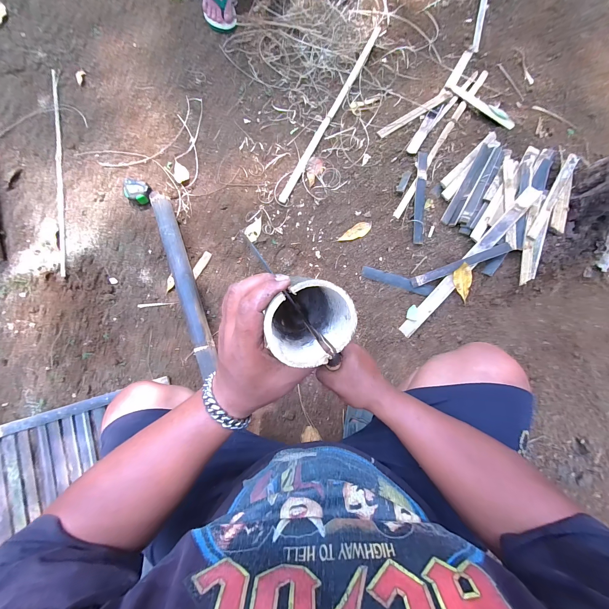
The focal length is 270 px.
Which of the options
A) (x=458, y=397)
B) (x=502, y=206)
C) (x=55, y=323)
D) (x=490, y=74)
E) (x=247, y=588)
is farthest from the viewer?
(x=490, y=74)

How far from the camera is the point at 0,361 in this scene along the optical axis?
2.538 ft

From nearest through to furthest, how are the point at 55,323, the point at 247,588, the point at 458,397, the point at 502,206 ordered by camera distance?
the point at 247,588
the point at 458,397
the point at 502,206
the point at 55,323

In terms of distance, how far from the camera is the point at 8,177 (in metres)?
0.833

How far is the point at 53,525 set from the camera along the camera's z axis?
0.755 ft

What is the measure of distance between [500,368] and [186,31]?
4.405 ft

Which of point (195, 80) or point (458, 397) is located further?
point (195, 80)

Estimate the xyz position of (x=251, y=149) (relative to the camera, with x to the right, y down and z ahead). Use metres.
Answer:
(-0.166, -0.485, 0.857)

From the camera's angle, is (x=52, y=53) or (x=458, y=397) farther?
(x=52, y=53)

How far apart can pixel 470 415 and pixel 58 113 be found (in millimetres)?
1355

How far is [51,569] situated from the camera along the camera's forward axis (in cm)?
20.3

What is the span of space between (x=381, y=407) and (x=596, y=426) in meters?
0.775

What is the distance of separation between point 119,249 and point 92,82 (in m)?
0.581

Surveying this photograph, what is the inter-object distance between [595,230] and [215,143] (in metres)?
1.068

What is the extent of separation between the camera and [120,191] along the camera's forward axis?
2.769 feet

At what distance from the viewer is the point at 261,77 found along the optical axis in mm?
905

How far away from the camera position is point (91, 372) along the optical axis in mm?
773

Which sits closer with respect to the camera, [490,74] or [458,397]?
[458,397]

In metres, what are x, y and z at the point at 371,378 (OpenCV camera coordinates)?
(0.096, 0.106, 0.391)

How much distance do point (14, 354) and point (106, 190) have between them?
0.540m

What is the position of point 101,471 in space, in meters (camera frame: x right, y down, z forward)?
(-0.193, 0.159, 0.261)

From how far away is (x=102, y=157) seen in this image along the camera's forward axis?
0.863 m

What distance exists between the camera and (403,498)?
1.013 feet
